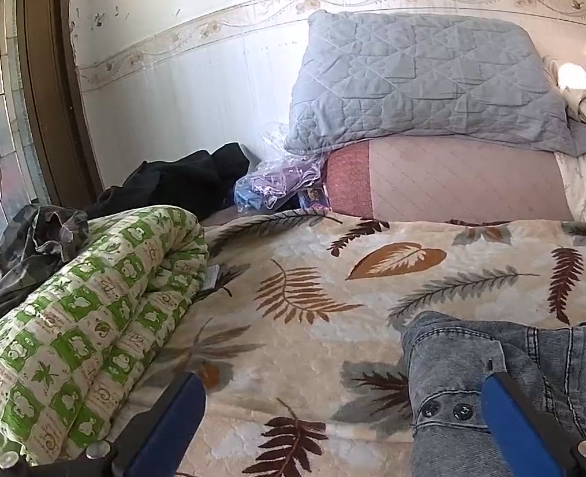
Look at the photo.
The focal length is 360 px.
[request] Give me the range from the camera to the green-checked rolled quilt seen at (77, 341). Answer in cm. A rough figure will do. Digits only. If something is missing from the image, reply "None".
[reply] 31
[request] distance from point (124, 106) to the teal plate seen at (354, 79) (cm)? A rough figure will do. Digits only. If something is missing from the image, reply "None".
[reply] None
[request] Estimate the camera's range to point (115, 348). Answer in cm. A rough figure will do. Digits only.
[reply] 38
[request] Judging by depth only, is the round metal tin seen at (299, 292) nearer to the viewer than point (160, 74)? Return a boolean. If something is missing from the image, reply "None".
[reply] None
